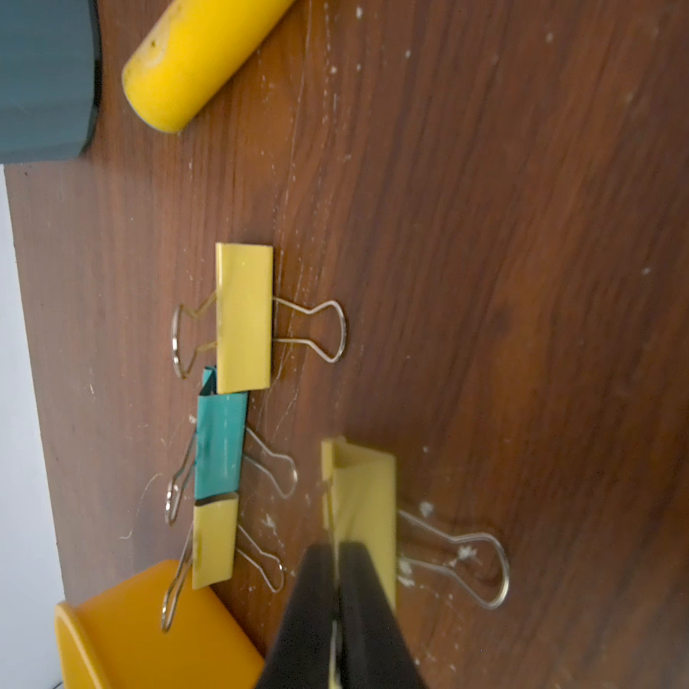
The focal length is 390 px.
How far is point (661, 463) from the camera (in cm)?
7.9
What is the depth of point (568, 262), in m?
0.08
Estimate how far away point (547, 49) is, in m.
0.08
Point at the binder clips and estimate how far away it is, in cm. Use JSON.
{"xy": [244, 316], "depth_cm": 14.1}
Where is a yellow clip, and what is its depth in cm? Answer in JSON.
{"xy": [367, 495], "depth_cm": 12.1}
